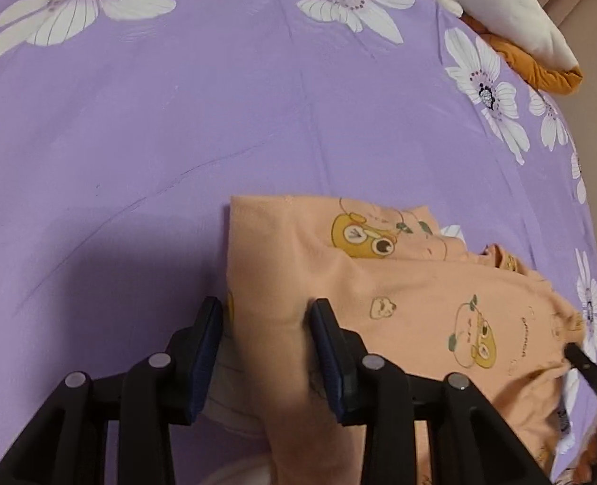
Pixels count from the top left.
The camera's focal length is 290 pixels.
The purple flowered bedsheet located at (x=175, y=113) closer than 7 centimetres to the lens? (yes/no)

No.

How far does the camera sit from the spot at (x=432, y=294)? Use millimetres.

Approx. 141 millimetres.

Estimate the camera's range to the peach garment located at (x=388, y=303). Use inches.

Approx. 5.2 inches.

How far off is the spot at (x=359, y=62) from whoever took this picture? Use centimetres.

Approx. 23.8 centimetres.

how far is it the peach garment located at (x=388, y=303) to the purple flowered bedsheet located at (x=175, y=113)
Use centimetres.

Approx. 15.0 centimetres.

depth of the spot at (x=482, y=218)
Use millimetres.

Approx. 221 millimetres.

